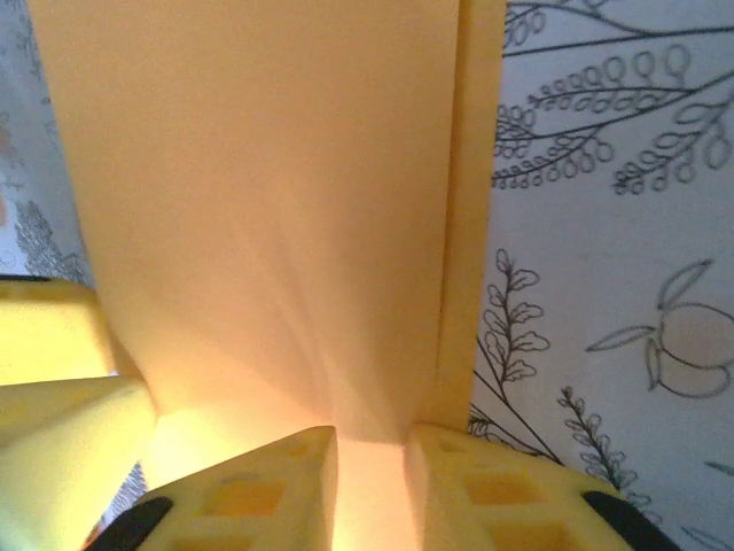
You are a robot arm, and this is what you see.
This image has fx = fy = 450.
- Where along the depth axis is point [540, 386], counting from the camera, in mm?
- About 73 mm from the camera.
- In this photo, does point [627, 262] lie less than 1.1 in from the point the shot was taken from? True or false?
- False
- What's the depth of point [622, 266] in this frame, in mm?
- That's 61 mm.
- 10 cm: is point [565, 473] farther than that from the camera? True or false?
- False
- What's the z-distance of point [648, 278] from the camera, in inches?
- Close to 2.3 in.
